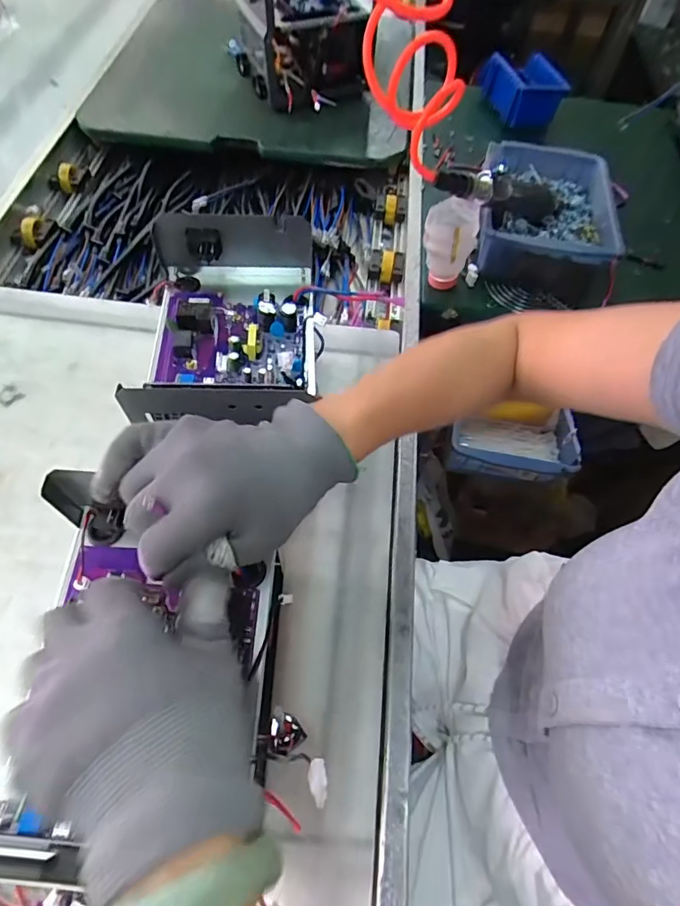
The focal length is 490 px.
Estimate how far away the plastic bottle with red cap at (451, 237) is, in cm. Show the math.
Opposite edges: (456, 197), (439, 290)
Physical size ≈ 12.9 cm
Size in pixels = sqrt((456 - 439)^2 + (290 - 197)^2) = 95 px
Depth = focal length * physical size / size in pixels = 490 * 12.9 / 95 = 66.5 cm
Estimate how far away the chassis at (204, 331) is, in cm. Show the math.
Opposite edges: (215, 215), (215, 419)
Physical size ≈ 18.5 cm
Size in pixels = 419 - 215 = 204 px
Depth = focal length * physical size / size in pixels = 490 * 18.5 / 204 = 44.4 cm
